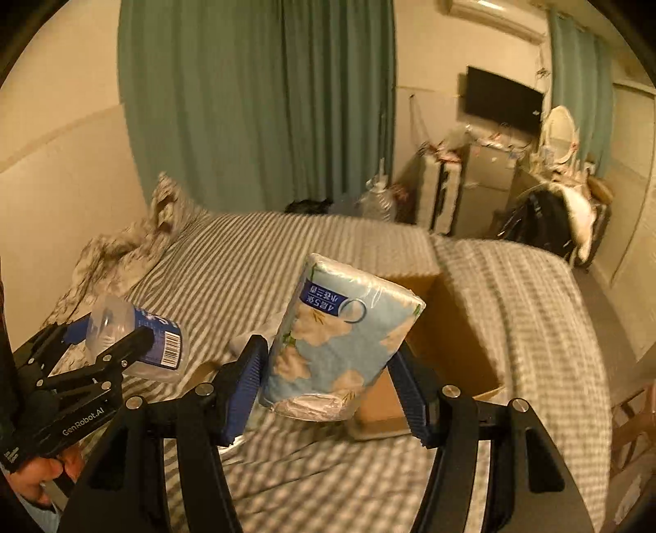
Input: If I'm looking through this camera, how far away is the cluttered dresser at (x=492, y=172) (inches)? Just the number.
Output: 58.2
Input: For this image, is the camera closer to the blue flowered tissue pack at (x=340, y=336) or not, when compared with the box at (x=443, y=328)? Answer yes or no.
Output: yes
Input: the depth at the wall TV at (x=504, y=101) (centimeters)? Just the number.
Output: 136.5
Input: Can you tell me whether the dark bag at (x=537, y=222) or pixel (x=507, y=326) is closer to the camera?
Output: pixel (x=507, y=326)
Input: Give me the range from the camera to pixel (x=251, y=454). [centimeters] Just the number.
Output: 28.1
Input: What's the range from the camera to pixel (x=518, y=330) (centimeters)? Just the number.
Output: 39.7
